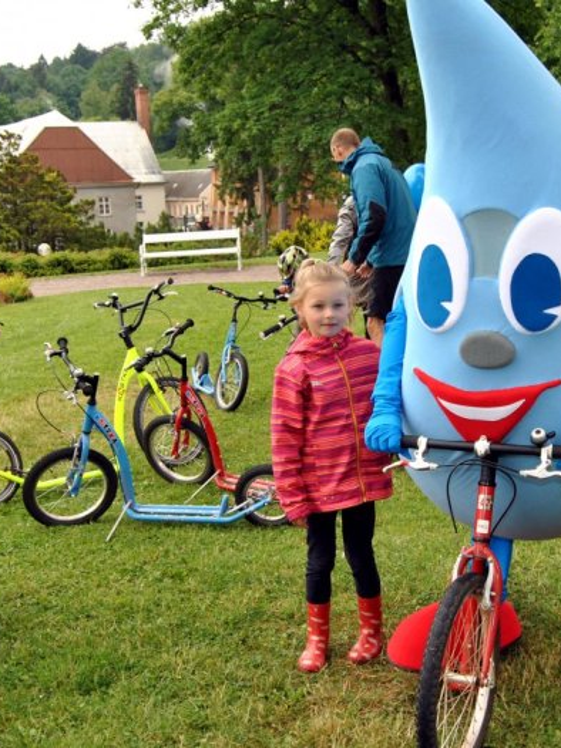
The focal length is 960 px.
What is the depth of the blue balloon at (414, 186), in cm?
511.5
